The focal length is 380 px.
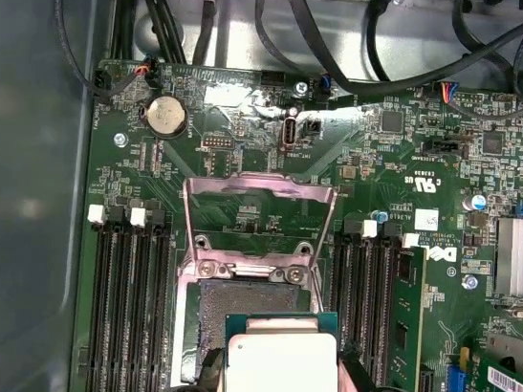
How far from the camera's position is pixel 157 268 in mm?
197

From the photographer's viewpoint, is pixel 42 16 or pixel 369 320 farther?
pixel 369 320

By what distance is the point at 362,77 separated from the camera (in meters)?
0.226

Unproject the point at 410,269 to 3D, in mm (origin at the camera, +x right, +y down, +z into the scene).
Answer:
(73, 36, 184)

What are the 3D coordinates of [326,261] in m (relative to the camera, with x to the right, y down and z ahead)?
(0.035, 0.035, 0.204)

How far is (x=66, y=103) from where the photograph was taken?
18.2 cm

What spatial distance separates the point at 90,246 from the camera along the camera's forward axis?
19.7cm

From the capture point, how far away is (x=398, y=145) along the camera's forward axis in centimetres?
21.1

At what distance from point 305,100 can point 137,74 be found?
89 millimetres

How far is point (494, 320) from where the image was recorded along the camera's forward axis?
20.7 centimetres

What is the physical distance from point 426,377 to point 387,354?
23 millimetres

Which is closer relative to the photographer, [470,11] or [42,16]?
[42,16]

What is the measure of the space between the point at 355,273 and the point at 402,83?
4.13 inches

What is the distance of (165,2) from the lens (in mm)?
218

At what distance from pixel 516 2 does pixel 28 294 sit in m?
0.306

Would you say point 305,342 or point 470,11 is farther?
point 470,11

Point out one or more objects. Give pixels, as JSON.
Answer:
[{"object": "open socket", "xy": [243, 310]}]

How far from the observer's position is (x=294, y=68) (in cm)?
21.7
